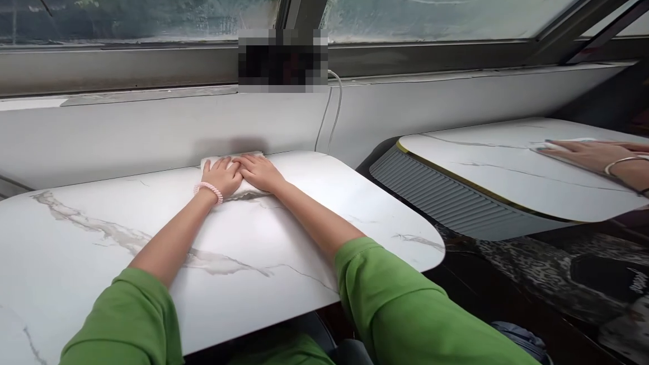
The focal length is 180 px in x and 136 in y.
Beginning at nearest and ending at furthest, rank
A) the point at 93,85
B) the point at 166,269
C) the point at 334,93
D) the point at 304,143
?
the point at 166,269
the point at 93,85
the point at 334,93
the point at 304,143

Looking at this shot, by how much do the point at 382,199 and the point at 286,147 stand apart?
28.5 centimetres

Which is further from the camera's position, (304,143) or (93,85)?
(304,143)

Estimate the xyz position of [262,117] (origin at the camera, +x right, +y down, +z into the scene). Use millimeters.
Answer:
(-127, -198, 400)

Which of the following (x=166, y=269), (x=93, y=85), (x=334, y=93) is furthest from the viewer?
(x=334, y=93)

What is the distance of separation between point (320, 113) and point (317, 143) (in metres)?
0.13

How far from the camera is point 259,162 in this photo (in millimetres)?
388

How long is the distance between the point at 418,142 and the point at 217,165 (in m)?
0.67

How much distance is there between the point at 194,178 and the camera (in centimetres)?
34.5

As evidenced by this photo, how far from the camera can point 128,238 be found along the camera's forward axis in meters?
0.18

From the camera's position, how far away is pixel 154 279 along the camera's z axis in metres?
0.13

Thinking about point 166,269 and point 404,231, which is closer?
point 166,269

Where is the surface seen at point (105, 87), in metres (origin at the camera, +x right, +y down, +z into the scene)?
(-0.399, -0.261, 0.212)

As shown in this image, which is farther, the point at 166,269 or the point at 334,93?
the point at 334,93

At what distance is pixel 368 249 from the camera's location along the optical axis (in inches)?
9.92

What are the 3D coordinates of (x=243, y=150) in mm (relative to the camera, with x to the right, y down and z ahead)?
(-192, -115, 442)

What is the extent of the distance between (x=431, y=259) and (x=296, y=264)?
221 mm

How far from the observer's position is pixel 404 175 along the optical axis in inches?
28.93

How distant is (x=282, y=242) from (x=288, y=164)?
27.9 centimetres

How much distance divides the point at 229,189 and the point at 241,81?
0.31 m

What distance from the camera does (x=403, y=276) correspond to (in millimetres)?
230

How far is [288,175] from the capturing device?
463 mm

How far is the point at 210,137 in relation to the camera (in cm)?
34.4
